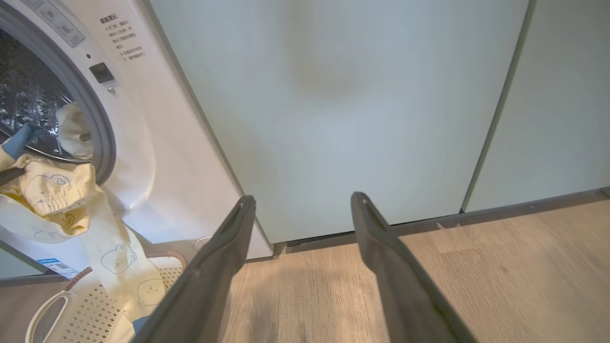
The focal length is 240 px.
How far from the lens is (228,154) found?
0.358m

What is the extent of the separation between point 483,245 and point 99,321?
897 millimetres

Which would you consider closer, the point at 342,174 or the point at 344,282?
the point at 342,174

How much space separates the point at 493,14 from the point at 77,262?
937 mm

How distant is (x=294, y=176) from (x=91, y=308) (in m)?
0.563

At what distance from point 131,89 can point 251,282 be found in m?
0.466

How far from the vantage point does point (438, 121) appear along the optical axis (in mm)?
340

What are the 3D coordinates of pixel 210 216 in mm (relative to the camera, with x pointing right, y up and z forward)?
(-183, -85, 453)

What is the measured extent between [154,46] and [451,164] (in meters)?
0.466

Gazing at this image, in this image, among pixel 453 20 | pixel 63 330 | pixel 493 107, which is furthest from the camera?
pixel 63 330

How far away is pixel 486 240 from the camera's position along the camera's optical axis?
20.48 inches

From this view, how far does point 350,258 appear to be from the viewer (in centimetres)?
55.3

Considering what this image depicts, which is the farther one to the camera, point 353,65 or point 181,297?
point 353,65

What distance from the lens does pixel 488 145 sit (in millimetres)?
372

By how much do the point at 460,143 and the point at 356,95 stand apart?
0.650ft

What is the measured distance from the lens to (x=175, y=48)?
25.9 cm

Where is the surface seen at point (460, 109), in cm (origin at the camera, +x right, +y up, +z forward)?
(22.6, 9.1, 33.0)

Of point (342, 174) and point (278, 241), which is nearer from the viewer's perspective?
point (342, 174)

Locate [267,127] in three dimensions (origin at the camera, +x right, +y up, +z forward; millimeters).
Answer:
(-53, 65, 332)

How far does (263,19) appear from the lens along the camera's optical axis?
9.72 inches

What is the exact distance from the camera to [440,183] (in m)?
0.425

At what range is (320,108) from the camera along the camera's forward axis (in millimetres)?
317

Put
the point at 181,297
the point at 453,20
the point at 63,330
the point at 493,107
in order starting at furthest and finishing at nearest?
1. the point at 63,330
2. the point at 493,107
3. the point at 453,20
4. the point at 181,297
